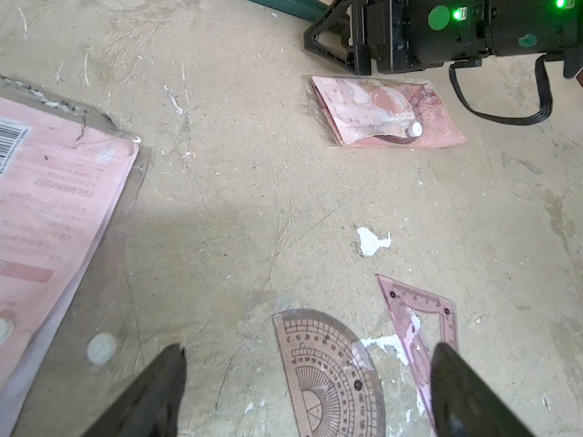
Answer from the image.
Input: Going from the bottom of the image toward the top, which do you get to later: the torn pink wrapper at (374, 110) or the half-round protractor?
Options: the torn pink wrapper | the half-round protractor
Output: the torn pink wrapper
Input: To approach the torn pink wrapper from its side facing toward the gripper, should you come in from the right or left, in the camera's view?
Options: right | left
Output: left
